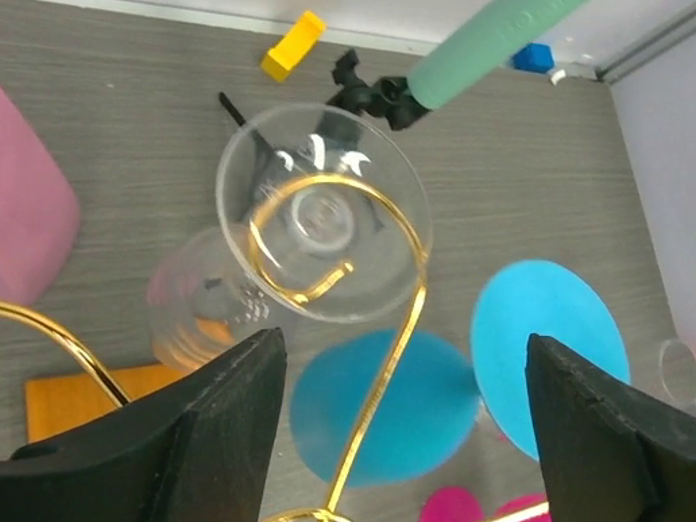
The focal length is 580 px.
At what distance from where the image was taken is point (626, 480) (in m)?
0.076

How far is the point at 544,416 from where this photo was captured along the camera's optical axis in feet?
0.406

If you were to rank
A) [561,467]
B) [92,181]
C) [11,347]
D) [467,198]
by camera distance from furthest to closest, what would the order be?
[467,198] → [92,181] → [11,347] → [561,467]

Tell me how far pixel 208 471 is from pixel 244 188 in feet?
0.302

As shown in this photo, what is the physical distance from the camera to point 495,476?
0.576 m

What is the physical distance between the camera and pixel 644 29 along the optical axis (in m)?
0.761

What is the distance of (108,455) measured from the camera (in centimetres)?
7.5

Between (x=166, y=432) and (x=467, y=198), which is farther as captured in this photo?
(x=467, y=198)

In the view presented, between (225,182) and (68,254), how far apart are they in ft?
1.133

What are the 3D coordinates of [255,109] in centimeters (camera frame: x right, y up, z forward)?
(-8.6, 14.3, 56.8)

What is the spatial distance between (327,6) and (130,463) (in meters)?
0.610

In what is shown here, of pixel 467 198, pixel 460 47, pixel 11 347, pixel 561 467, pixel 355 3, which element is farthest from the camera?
pixel 467 198

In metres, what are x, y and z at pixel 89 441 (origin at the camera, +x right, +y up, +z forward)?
(-0.034, -0.024, 0.082)

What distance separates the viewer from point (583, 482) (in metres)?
0.095

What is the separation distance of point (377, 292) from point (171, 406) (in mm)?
92

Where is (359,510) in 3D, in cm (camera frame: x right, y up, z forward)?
(1.1, -21.9, 50.7)

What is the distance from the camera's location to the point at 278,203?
0.171 meters

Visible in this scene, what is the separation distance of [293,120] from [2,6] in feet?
1.426

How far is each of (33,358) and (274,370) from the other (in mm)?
362

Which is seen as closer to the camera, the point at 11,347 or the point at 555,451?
the point at 555,451

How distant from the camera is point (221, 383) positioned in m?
0.107

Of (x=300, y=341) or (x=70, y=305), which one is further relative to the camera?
(x=300, y=341)

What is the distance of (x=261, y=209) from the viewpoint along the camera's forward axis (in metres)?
0.168
